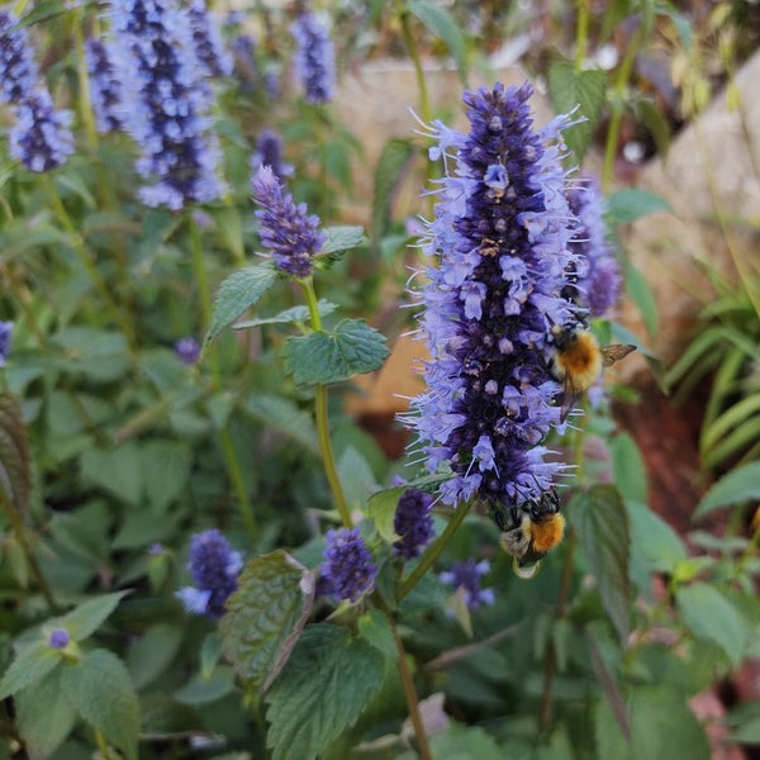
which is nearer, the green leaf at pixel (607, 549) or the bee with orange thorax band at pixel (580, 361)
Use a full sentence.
From the camera's viewpoint, the closer of the green leaf at pixel (607, 549) and the bee with orange thorax band at pixel (580, 361) is the bee with orange thorax band.

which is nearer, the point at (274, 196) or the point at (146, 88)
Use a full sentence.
From the camera's viewpoint, the closer of the point at (274, 196) and the point at (146, 88) is the point at (274, 196).

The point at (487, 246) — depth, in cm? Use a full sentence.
Along the camera's viewing axis, the point at (487, 246) is 17.8 centimeters out.

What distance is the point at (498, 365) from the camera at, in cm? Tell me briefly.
The point at (498, 365) is at a depth of 18.6 centimeters.

